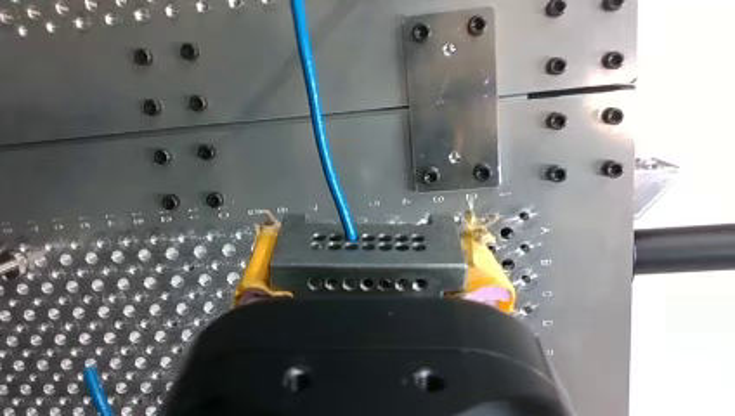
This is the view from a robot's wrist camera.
[INFO] the spot at pixel (75, 257) depth value: 37 centimeters
[INFO] the spot at pixel (702, 146) depth value: 32 centimeters
[INFO] the spot at pixel (690, 120) depth value: 32 centimeters
[INFO] the spot at pixel (340, 66) depth value: 31 centimeters
